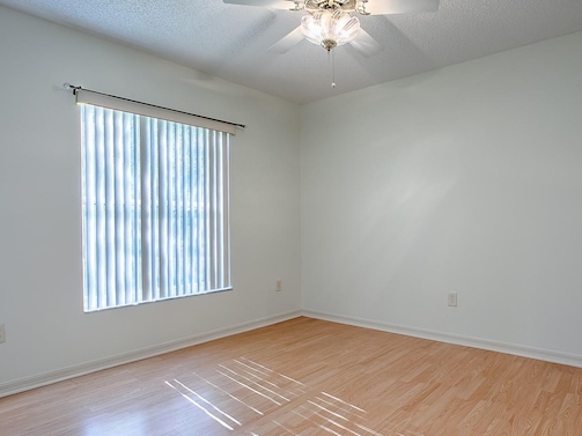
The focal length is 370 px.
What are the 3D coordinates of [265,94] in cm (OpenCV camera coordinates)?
(-27, -135, 415)

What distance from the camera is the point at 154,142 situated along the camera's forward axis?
317 cm

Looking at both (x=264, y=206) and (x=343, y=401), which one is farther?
(x=264, y=206)

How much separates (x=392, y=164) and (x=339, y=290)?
1503 millimetres

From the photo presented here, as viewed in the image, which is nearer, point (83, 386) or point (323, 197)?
point (83, 386)

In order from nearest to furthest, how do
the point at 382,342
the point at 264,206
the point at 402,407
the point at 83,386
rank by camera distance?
1. the point at 402,407
2. the point at 83,386
3. the point at 382,342
4. the point at 264,206

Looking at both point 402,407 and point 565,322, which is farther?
point 565,322

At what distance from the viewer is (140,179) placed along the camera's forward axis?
3063mm

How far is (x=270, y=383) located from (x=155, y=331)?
1207 mm

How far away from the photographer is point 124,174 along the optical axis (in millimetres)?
2975

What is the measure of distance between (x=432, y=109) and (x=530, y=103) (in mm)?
813

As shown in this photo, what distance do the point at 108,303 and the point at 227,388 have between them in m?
1.19

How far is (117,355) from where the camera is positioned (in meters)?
2.88

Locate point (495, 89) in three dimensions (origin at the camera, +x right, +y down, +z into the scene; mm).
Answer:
(1732, -1077, 3055)

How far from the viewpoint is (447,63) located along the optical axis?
326 centimetres

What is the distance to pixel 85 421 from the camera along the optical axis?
203cm

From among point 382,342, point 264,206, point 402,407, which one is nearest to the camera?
point 402,407

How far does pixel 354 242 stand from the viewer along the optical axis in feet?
13.0

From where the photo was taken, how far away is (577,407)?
6.43ft

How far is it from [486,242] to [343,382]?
173cm

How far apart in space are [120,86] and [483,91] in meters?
2.98

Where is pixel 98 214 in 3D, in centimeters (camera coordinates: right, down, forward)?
(-143, -2, 285)

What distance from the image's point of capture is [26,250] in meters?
2.53
